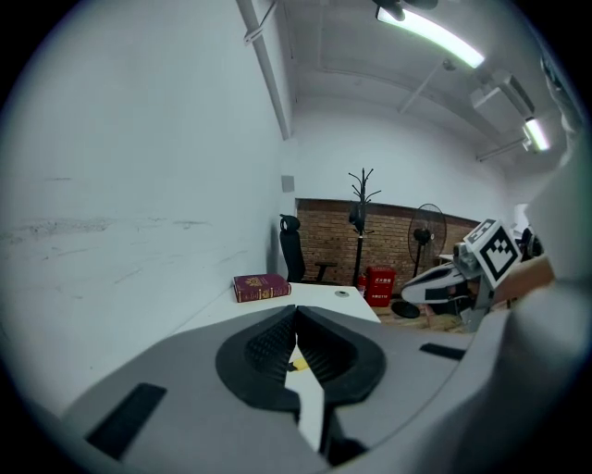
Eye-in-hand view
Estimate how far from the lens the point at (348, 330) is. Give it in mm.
approximately 70 mm
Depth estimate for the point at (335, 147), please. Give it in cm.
approximately 173.3 cm
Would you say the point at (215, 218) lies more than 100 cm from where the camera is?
no
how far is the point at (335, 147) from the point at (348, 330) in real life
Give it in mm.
approximately 2184 mm
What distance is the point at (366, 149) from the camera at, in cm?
approximately 169.8 cm
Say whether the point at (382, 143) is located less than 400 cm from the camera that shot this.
yes
